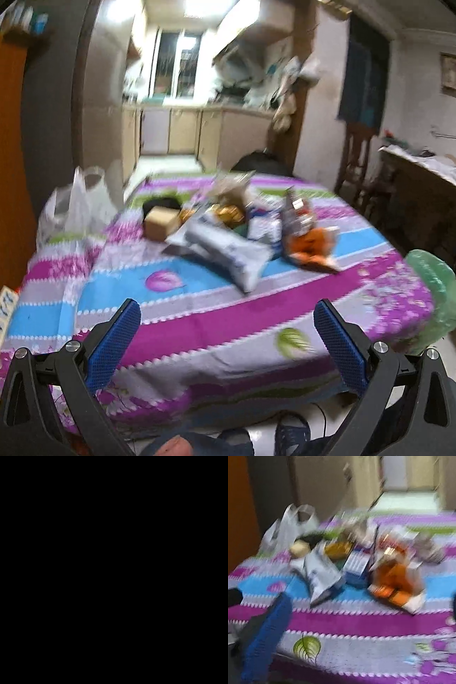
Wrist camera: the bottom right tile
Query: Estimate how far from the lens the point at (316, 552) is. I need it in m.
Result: 0.429
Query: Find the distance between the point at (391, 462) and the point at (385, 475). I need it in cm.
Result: 22.6
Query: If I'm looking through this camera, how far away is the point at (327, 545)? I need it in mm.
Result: 446
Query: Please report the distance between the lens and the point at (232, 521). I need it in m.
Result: 0.926
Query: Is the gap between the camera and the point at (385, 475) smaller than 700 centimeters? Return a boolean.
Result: true
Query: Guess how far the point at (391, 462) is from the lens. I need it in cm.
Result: 289.9
